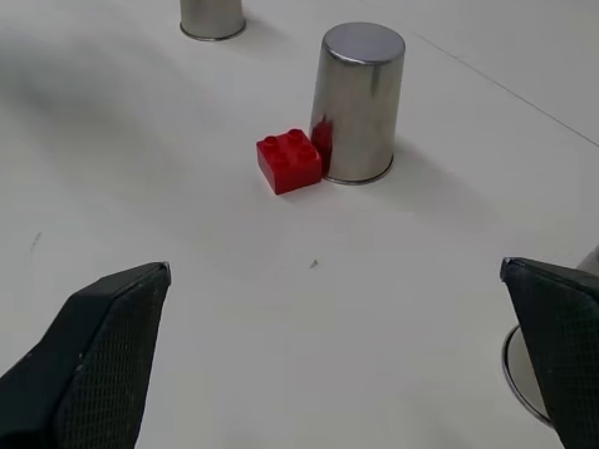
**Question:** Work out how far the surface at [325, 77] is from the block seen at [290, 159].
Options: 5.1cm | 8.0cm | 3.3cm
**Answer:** 5.1cm

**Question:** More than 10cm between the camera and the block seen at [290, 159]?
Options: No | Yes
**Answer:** Yes

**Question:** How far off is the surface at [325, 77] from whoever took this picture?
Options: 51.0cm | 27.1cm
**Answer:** 27.1cm

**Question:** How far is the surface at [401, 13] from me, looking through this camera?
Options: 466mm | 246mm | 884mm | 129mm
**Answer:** 466mm

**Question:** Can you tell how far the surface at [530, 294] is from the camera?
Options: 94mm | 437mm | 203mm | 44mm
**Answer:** 94mm

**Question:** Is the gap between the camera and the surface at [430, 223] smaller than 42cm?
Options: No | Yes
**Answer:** Yes

